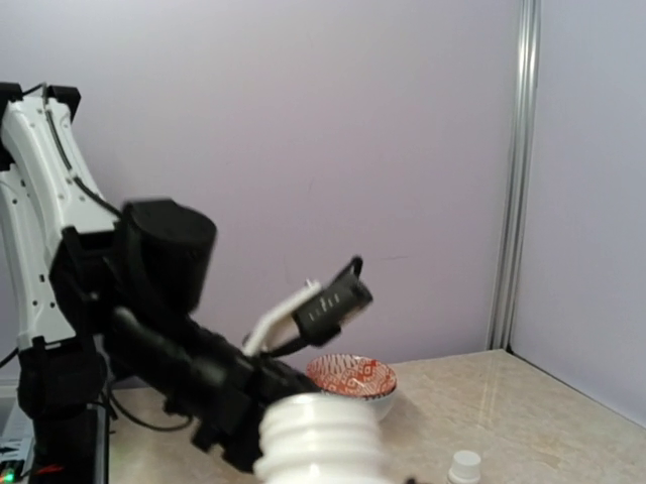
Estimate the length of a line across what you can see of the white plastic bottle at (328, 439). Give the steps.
True span ≈ 2.2 cm
Edge pixels: (260, 439), (380, 439)
Apparent span = 380 − 260 = 120 px
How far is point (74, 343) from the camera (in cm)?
48.9
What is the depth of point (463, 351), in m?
0.998
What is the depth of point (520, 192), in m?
0.947
